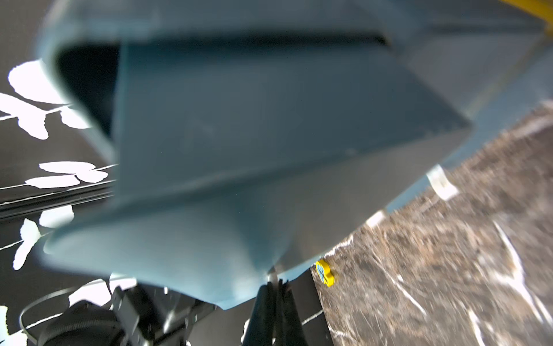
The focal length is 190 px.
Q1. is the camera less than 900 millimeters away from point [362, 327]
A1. yes

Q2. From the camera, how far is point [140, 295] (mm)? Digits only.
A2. 167

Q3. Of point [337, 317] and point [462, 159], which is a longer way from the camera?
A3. point [337, 317]

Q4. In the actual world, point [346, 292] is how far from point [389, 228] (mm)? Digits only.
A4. 219

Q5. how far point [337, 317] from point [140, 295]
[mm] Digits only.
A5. 471

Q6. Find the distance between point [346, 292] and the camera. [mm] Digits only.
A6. 410

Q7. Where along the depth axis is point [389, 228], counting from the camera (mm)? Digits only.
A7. 262

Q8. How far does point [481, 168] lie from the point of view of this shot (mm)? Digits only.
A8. 158

